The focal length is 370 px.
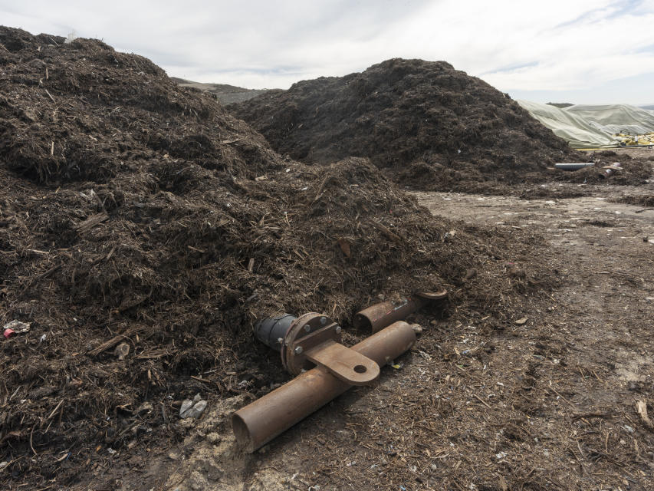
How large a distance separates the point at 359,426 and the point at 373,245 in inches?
64.9

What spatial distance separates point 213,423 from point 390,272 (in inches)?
76.2

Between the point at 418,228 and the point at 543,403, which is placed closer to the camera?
the point at 543,403

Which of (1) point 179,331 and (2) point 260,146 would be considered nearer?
(1) point 179,331

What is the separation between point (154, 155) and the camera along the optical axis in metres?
3.81

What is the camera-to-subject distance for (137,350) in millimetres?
2343

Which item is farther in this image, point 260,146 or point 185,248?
point 260,146

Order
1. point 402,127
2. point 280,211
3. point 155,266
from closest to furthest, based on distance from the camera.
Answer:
point 155,266 < point 280,211 < point 402,127

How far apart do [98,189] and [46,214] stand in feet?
1.43

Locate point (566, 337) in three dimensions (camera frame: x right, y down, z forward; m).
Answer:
(1.82, 0.70, 2.79)

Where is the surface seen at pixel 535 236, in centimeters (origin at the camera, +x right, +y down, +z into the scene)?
(278, -12, 488)

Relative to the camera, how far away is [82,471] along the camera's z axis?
179cm

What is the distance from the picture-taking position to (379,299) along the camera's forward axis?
10.3ft

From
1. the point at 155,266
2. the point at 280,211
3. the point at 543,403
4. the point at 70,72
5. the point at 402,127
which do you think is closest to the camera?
the point at 543,403

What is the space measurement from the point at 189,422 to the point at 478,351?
2002mm

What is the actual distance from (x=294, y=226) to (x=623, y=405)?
2.63 metres

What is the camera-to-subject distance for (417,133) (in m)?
9.89

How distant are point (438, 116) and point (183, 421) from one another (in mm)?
9691

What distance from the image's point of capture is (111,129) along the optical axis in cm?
392

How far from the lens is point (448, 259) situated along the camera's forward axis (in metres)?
3.52

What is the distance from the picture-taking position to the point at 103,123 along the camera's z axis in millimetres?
3949

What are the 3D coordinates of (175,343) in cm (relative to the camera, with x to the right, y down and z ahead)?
(-102, 66, 245)

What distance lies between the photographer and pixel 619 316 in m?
3.01
